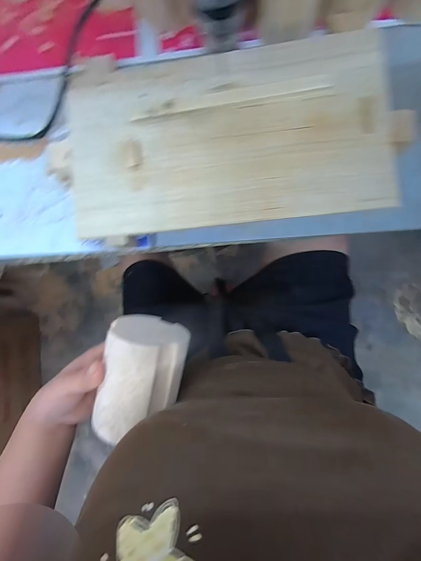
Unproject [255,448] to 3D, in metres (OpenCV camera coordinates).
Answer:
(0.029, 0.109, 0.164)

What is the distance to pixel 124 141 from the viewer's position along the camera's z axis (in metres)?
0.313

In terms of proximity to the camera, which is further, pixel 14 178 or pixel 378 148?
pixel 14 178

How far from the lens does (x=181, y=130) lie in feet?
1.014

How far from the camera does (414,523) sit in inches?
5.25

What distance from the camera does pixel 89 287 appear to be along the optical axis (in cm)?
107.7

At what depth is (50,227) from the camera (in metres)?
0.354

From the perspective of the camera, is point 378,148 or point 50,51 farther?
point 50,51

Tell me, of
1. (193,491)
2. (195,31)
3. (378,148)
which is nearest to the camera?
(193,491)

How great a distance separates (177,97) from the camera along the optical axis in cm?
30.9

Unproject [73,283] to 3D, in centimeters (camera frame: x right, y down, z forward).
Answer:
(-61.0, 1.5, 111.9)

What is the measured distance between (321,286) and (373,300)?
2.353ft

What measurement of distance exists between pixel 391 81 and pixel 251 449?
0.407 meters

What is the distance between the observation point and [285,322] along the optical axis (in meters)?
0.391

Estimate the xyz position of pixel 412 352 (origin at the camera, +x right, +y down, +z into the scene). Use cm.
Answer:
(75.4, 26.9, 93.9)

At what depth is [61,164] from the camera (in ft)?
1.089

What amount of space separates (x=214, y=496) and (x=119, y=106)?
397mm

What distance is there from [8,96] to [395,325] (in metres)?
1.229

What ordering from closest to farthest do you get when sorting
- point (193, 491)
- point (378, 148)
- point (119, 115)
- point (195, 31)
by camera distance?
point (193, 491), point (378, 148), point (119, 115), point (195, 31)

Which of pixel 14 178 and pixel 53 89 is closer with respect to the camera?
pixel 53 89

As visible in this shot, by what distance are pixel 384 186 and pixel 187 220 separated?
0.230 meters

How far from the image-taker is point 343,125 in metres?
0.291

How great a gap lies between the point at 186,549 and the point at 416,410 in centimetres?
117.9
